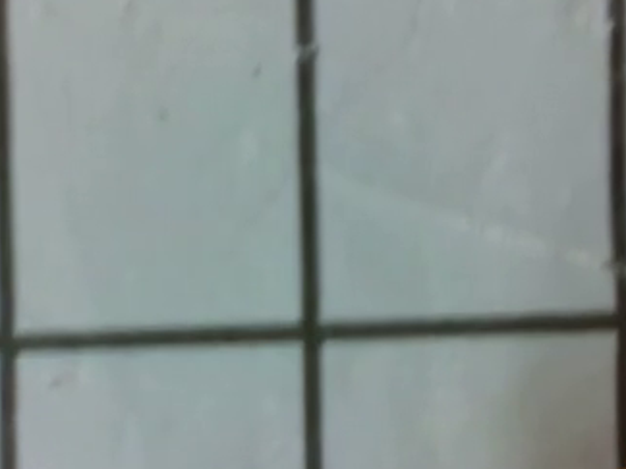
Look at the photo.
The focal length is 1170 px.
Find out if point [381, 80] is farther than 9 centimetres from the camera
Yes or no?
Yes.

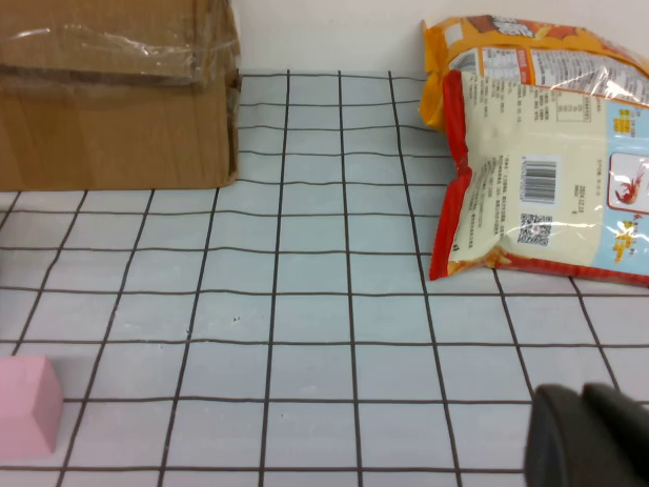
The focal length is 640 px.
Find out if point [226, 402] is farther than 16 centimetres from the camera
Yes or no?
Yes.

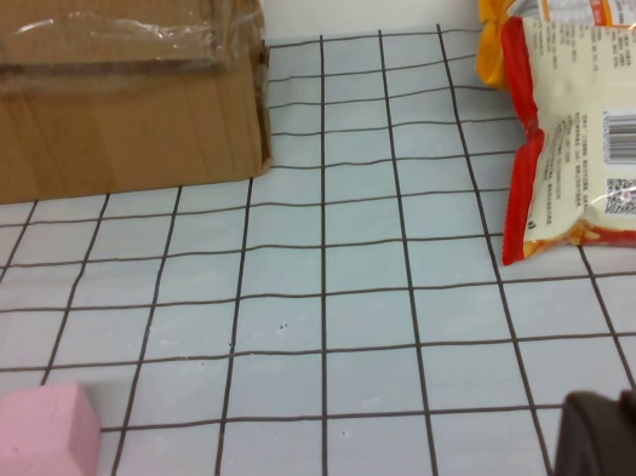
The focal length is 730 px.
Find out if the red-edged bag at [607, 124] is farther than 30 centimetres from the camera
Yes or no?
Yes.

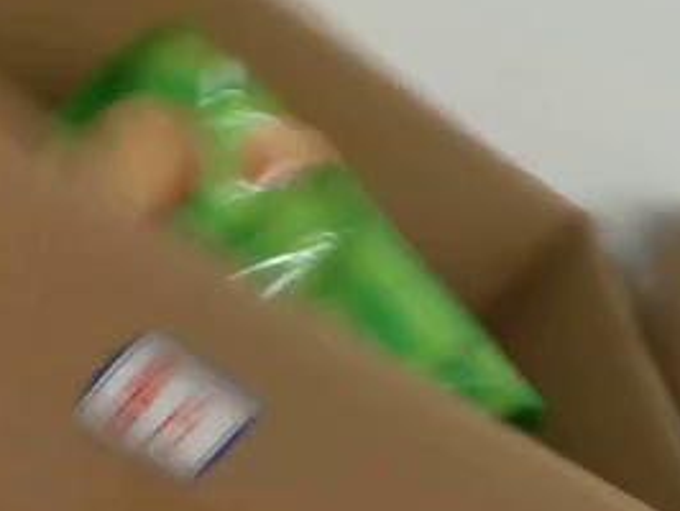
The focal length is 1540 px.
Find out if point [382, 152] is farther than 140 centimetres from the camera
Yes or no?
No.

